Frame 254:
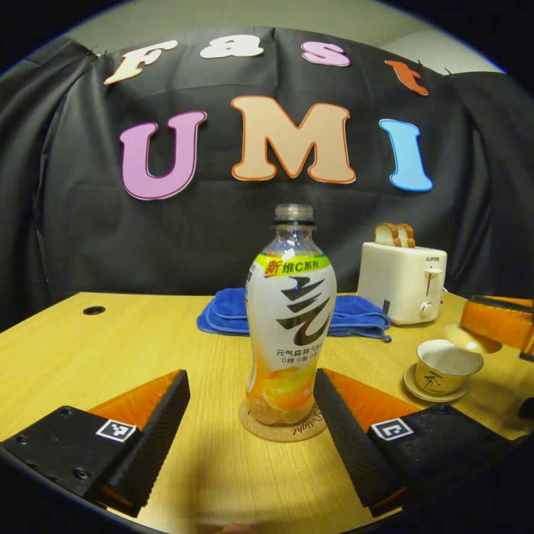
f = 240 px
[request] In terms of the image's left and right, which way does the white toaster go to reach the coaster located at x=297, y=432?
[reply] left
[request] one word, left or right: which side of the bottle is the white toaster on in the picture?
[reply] right
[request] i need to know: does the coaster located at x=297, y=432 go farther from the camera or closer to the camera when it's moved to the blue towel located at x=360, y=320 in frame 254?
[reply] farther
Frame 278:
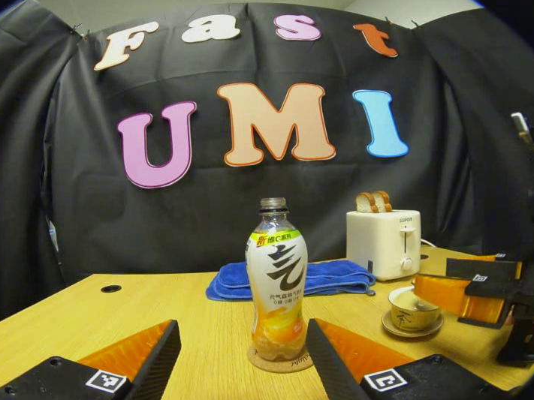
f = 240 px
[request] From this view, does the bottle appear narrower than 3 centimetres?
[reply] no
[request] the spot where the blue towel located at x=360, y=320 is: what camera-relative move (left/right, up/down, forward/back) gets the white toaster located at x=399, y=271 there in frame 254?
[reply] left 8.1 centimetres, down 9.4 centimetres, back 0.1 centimetres
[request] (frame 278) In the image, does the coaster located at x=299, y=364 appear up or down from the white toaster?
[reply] down
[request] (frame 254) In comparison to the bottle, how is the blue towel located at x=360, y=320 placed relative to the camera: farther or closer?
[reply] farther
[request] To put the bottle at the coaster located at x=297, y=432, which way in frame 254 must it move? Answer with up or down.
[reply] down
